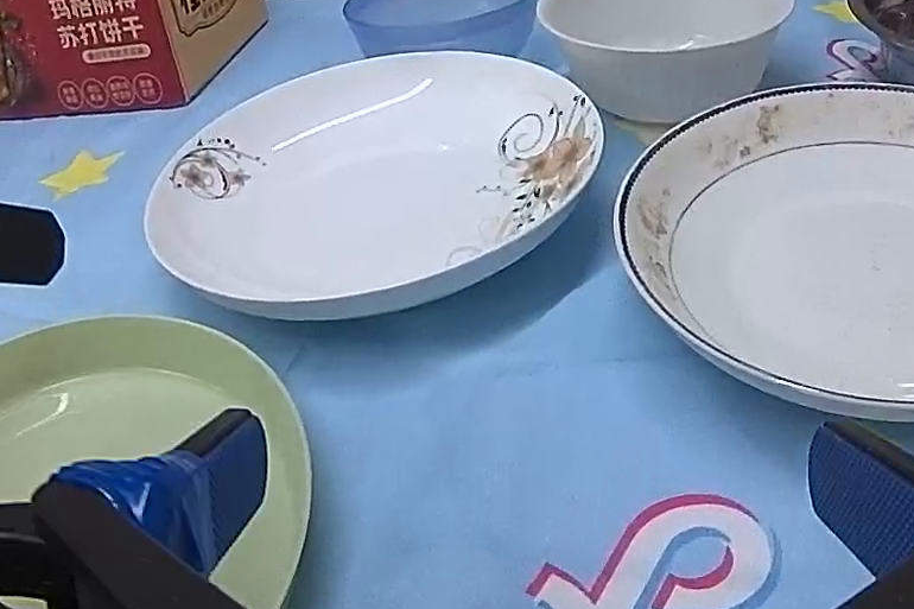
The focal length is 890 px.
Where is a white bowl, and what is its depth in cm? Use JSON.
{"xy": [607, 14], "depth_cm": 43.7}
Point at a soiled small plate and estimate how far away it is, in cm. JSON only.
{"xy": [857, 251], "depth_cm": 30.4}
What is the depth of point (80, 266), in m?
0.348
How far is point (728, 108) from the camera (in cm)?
34.0
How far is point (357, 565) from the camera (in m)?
0.217
